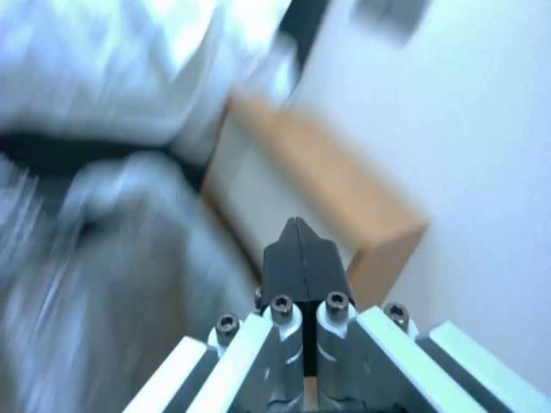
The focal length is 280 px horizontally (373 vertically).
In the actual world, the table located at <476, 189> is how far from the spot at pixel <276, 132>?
about 43.2 cm
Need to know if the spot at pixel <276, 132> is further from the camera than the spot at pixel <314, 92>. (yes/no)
no
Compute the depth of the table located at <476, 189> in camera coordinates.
about 58.3 cm
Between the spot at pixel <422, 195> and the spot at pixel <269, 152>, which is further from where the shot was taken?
the spot at pixel <422, 195>
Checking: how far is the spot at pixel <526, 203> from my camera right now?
about 53.2 cm
